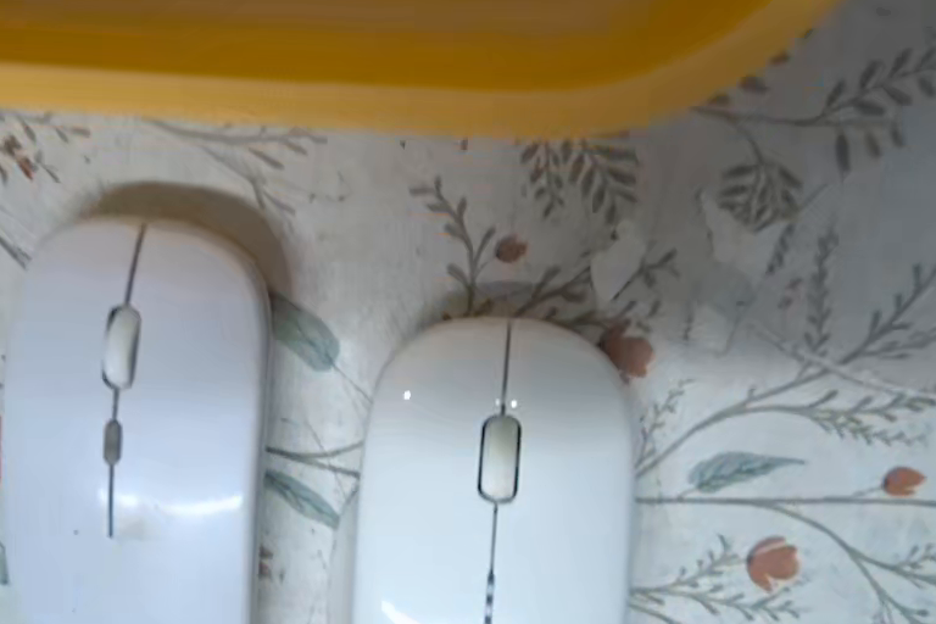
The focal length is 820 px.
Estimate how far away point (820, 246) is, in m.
0.17
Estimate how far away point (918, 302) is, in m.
0.17
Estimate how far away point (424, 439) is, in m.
0.17
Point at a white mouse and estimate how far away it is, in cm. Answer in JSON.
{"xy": [496, 443], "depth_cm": 16.7}
